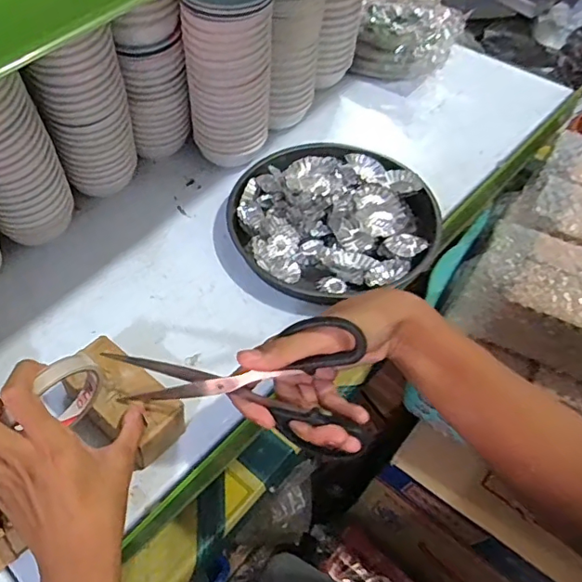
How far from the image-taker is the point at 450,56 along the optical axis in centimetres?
79.2

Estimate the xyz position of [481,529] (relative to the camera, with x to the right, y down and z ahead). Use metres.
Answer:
(0.216, 0.284, 0.658)

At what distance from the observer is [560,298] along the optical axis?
513 mm

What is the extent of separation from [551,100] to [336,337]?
0.62m

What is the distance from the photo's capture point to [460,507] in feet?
2.17

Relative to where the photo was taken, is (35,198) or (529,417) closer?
(529,417)

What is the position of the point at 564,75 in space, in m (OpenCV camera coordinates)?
(0.834, -0.676, 1.912)

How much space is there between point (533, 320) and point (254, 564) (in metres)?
0.74

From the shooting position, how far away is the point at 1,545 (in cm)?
35.6

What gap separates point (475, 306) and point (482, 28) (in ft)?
7.04

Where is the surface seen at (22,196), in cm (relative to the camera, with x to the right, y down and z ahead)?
(-26.7, -9.4, 48.3)

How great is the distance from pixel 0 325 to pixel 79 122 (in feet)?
0.74

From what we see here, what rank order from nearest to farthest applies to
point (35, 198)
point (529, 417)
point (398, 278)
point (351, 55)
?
point (529, 417), point (35, 198), point (398, 278), point (351, 55)

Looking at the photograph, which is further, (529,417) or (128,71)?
(128,71)

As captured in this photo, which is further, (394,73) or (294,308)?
(394,73)

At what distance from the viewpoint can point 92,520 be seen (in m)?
0.31

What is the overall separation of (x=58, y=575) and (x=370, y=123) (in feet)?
2.18

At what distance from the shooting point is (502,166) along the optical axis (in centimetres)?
69.9

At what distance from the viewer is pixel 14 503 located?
0.993 feet

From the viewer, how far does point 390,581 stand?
852 mm

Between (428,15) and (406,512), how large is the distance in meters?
0.68

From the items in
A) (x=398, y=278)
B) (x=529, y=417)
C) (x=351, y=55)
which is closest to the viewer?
(x=529, y=417)

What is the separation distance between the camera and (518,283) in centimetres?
52.2
